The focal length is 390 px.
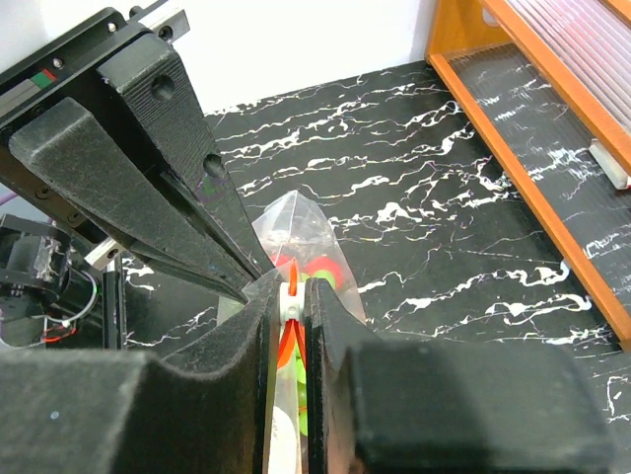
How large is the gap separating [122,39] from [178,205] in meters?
0.058

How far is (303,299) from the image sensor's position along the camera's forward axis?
0.453 ft

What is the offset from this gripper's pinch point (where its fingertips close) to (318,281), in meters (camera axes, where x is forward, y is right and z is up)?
(-0.013, 0.009, 0.002)

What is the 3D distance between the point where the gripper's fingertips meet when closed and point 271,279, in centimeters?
1.3

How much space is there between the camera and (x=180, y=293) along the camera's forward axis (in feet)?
1.559

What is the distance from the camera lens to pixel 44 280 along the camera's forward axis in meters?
0.363

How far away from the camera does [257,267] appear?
0.160 m

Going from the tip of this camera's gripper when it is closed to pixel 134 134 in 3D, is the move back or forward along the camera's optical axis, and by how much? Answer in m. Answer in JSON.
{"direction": "back", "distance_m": 0.019}

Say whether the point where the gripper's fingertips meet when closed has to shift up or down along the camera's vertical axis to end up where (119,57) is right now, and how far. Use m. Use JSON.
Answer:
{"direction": "up", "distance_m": 0.070}

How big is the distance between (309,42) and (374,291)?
384mm

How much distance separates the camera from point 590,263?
1.444ft

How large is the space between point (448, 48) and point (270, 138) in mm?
313

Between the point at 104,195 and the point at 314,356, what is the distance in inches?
3.21

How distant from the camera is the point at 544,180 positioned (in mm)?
516

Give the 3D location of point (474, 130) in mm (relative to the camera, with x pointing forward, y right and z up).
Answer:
(561, 230, 159)

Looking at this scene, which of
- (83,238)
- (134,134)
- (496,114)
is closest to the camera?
(134,134)

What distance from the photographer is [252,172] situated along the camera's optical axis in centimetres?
55.2

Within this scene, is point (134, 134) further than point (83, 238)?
No

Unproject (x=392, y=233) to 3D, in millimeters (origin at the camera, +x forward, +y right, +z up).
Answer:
(495, 98, 9)

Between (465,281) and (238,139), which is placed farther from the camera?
(238,139)

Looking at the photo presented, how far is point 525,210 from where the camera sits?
1.633ft

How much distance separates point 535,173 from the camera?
52.2cm

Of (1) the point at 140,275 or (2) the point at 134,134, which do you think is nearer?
(2) the point at 134,134

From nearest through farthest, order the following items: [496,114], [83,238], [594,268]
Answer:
[83,238]
[594,268]
[496,114]

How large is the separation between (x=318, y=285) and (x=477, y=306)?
372 millimetres

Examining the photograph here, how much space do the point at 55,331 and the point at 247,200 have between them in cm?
27.9

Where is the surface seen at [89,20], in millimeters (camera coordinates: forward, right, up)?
(119, -70, 68)
